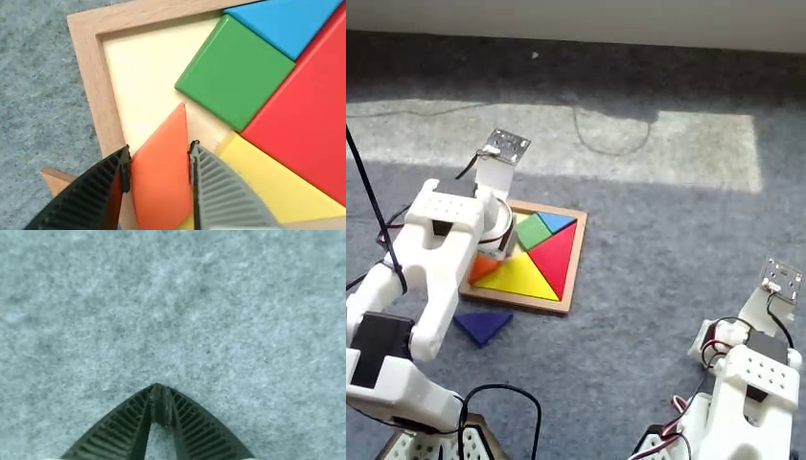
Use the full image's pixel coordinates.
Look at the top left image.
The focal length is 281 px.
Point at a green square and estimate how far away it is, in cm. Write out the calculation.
Pixel: (235, 70)
Edge pixels: (208, 110), (260, 38)
Size in the image = √((260 - 208)² + (110 - 38)²) = 89 px
Actual size ≈ 3.5 cm
Depth = focal length × actual size / size in the image = 281 × 3.5 / 89 = 11.1 cm
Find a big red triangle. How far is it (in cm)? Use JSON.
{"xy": [304, 133], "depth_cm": 12.0}
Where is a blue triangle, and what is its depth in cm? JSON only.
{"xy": [291, 18], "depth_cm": 10.9}
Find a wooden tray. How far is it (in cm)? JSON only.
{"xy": [89, 70], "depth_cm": 11.9}
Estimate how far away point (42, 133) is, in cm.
13.8
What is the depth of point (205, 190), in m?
0.096
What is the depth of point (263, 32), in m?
0.111
